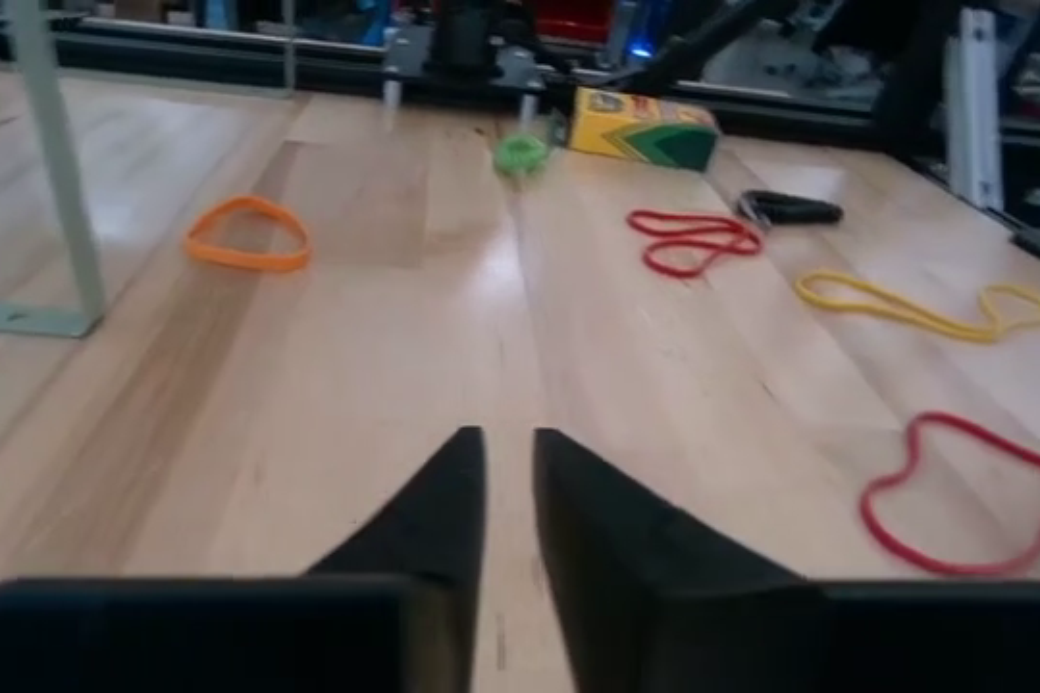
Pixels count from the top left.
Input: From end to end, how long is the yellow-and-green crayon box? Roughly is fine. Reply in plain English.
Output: Around 10 cm, longest side.
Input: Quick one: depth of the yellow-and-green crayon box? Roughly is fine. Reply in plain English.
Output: 42 cm or so.
